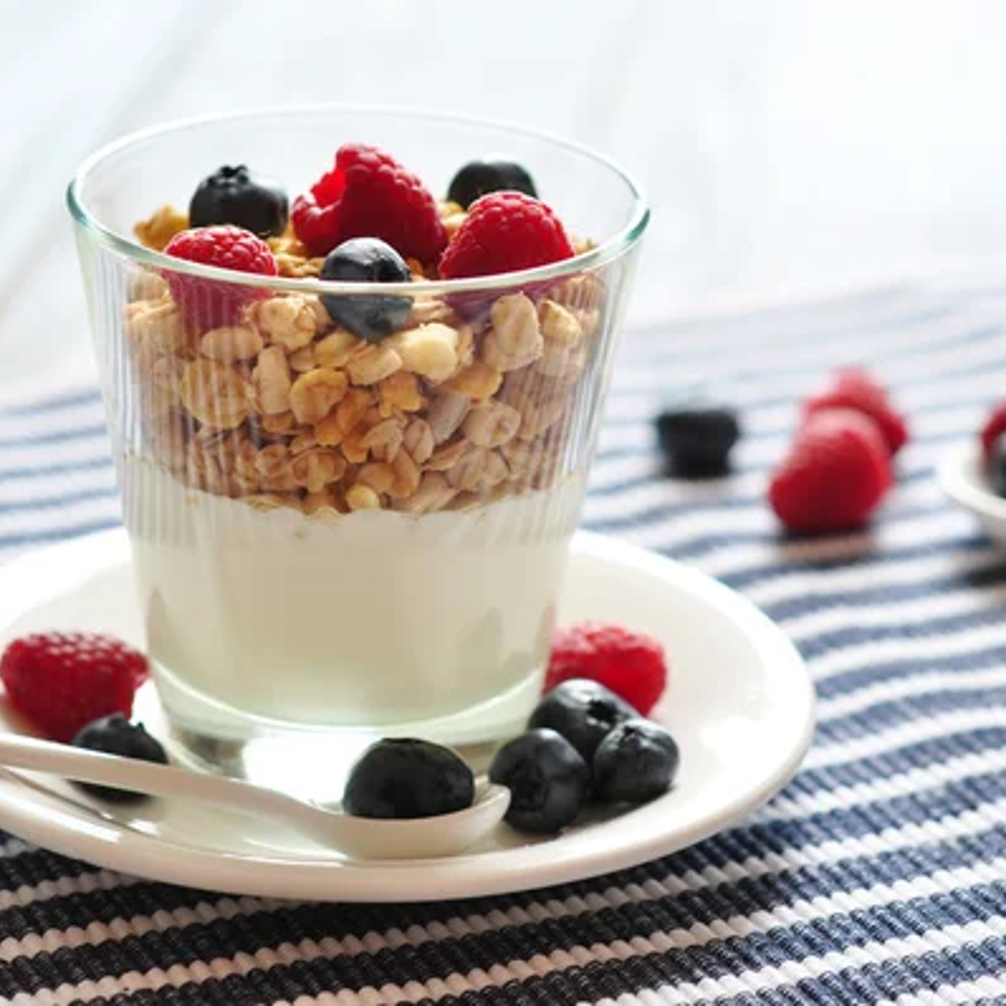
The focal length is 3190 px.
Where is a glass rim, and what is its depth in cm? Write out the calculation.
Location: (334, 286)
Opposite edges: (66, 195), (648, 221)
Apparent size = √((648 - 66)² + (221 - 195)²) = 583 px
Actual size ≈ 8.6 cm
Depth = focal length × actual size / apparent size = 3190 × 8.6 / 583 = 47.1 cm
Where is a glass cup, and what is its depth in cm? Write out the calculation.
Location: (347, 443)
Opposite edges: (291, 787), (352, 109)
Apparent size = √((352 - 291)² + (787 - 109)²) = 681 px
Actual size ≈ 10.2 cm
Depth = focal length × actual size / apparent size = 3190 × 10.2 / 681 = 47.8 cm
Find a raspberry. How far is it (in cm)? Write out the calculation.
Location: (370, 206)
Opposite edges: (299, 195), (441, 221)
Apparent size = √((441 - 299)² + (221 - 195)²) = 144 px
Actual size ≈ 2.2 cm
Depth = focal length × actual size / apparent size = 3190 × 2.2 / 144 = 48.7 cm
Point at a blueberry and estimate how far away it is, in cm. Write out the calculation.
Location: (408, 782)
Opposite edges: (345, 787), (473, 777)
Apparent size = √((473 - 345)² + (787 - 777)²) = 128 px
Actual size ≈ 1.9 cm
Depth = focal length × actual size / apparent size = 3190 × 1.9 / 128 = 47.4 cm
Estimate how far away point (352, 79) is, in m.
0.902
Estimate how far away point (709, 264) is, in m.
0.851
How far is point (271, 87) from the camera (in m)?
0.894
